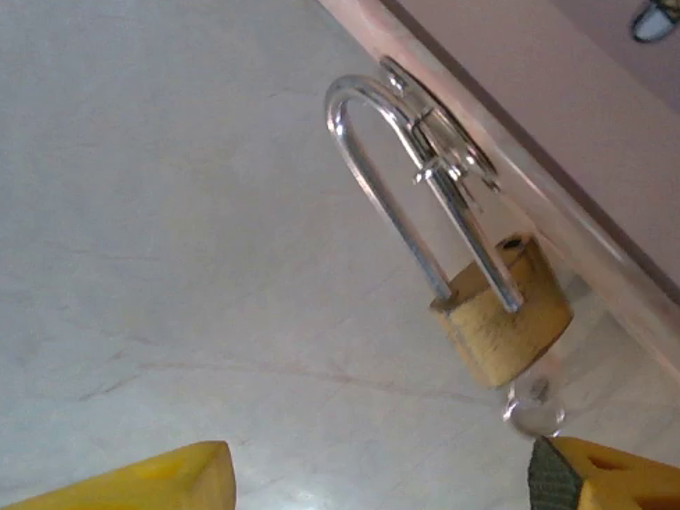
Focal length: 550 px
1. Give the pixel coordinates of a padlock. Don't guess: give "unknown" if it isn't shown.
(499, 325)
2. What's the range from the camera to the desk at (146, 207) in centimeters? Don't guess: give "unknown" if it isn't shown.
17.6
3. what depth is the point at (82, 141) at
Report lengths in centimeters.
18.3
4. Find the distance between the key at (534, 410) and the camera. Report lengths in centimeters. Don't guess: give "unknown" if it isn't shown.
14.2
